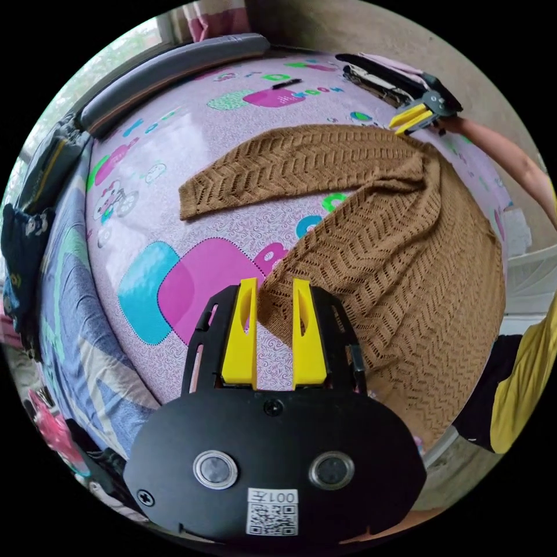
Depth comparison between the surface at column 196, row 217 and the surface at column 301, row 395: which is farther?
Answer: The surface at column 196, row 217.
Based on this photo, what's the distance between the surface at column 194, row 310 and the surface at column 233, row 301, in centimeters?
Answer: 12.2 centimeters.
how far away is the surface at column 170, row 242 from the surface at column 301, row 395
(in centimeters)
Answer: 24.5 centimeters.
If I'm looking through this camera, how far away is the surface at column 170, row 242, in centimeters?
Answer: 19.9 centimeters.
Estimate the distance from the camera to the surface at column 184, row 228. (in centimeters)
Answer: 20.2 centimeters.
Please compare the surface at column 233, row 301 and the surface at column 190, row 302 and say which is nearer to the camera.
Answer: The surface at column 233, row 301.
